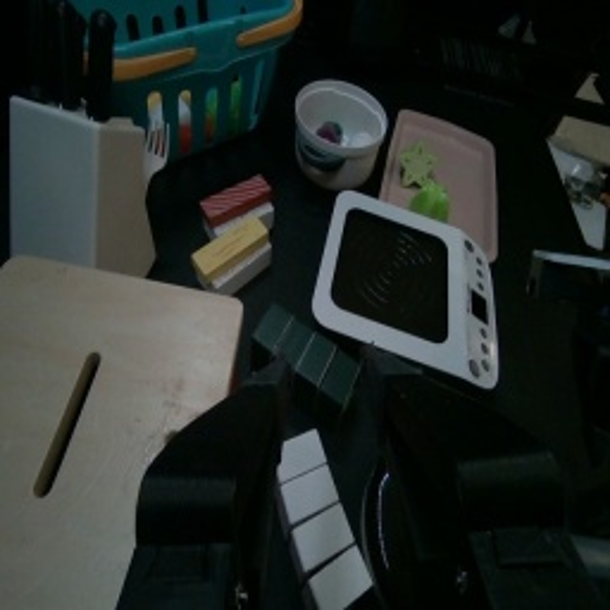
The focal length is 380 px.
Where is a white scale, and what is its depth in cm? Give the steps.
Location: (418, 289)
Endpoints: (322, 254), (495, 316)
Size in pixels = sqrt((495 - 322)**2 + (316 - 254)**2) = 184 px
Physical size ~ 18.9 cm
Depth = focal length * physical size / size in pixels = 380 * 18.9 / 184 = 39.0 cm
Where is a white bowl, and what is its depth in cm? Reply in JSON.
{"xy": [339, 127], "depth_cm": 52.1}
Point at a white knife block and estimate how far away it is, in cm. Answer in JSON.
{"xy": [72, 179], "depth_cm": 29.2}
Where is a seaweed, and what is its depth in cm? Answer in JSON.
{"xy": [306, 360], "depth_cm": 32.6}
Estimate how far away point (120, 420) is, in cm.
20.0
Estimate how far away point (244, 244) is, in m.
0.387
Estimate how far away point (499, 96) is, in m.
0.683
